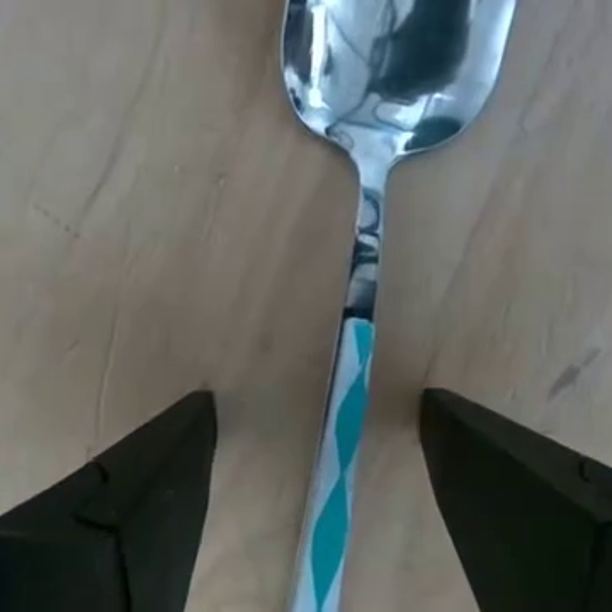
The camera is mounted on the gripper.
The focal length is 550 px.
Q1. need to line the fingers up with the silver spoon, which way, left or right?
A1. right

